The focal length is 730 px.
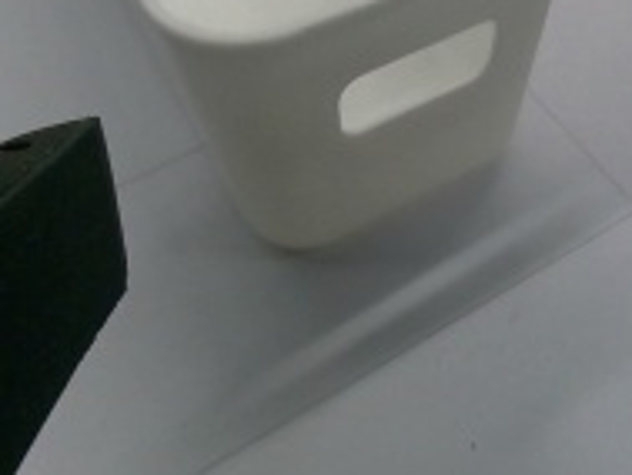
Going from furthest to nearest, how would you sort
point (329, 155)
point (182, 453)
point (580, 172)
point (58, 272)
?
point (580, 172), point (182, 453), point (329, 155), point (58, 272)

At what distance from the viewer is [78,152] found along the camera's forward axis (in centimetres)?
8.7

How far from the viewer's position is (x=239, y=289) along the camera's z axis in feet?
0.694

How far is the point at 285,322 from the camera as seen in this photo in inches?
8.06

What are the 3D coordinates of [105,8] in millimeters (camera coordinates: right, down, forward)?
(-76, -84, 276)

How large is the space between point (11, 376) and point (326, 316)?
131mm

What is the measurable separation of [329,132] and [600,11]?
144 mm

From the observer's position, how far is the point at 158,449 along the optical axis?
19.1 centimetres

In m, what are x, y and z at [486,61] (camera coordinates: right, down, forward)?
(0.041, -0.042, 0.168)

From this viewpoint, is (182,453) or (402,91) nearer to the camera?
(182,453)

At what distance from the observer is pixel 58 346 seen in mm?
85

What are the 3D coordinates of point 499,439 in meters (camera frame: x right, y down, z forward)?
(0.047, 0.051, 0.181)

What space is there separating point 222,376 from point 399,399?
48 millimetres

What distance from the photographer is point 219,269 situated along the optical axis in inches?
8.49

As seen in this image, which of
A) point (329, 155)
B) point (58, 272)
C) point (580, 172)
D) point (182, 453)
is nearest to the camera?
point (58, 272)

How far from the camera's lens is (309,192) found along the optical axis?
7.11 inches

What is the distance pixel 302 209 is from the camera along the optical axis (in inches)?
7.40

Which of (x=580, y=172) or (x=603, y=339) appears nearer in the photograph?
(x=603, y=339)

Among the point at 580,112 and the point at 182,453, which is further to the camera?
the point at 580,112

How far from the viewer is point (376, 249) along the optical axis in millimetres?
213

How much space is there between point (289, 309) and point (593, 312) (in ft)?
0.278

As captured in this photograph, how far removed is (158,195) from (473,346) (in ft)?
0.348

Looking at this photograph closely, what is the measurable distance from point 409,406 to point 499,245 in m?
0.054
